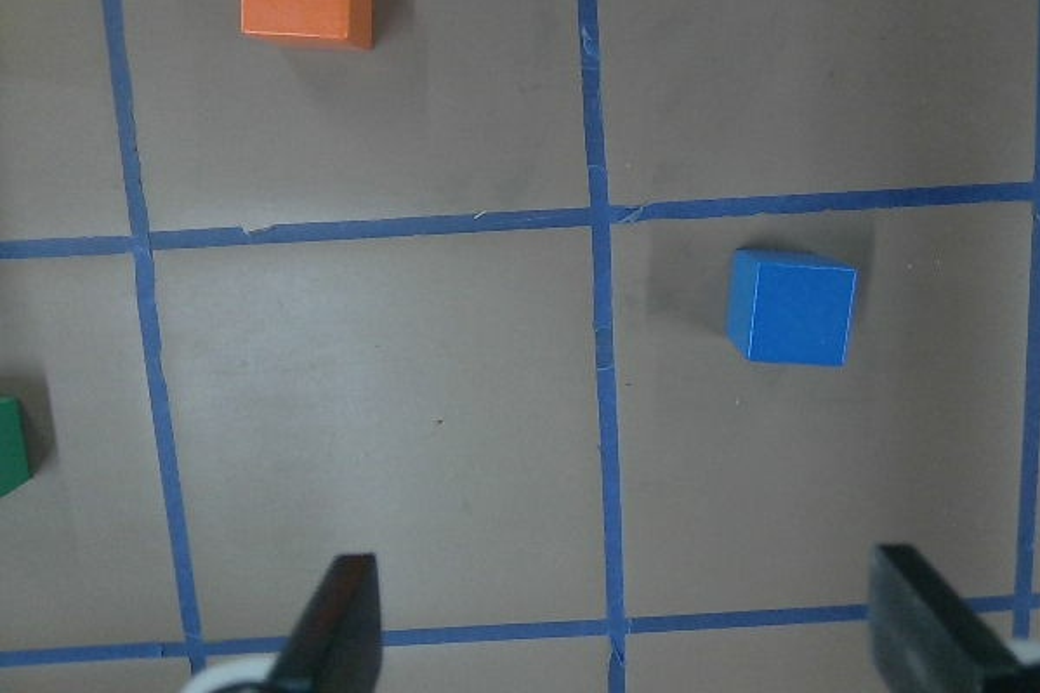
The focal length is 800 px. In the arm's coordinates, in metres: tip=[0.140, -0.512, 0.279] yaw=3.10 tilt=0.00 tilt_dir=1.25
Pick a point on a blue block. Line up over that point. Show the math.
Blue block: at (789, 297)
Spot straight below the gripper: (583, 334)
Gap right in the image ≈ 0.097 m
Gap up in the image ≈ 0.025 m
Image right, in the arm's axes = (cos(yaw), sin(yaw)) = (cos(3.10), sin(3.10)) = (-0.999, 0.042)
Image up, in the arm's axes = (-sin(yaw), cos(yaw)) = (-0.042, -0.999)
Move = gap right × image right + gap up × image up = 0.097 × (-0.999, 0.042) + 0.025 × (-0.042, -0.999) = (-0.098, -0.021) m
Goal = tip + move = (0.140, -0.512) + (-0.098, -0.021) = (0.042, -0.533) m
Length of the move = √((-0.098)² + (-0.021)²) = 0.100 m
Lined up before the move (within 0.02 m)? 0.100 ≥ 0.02, so no
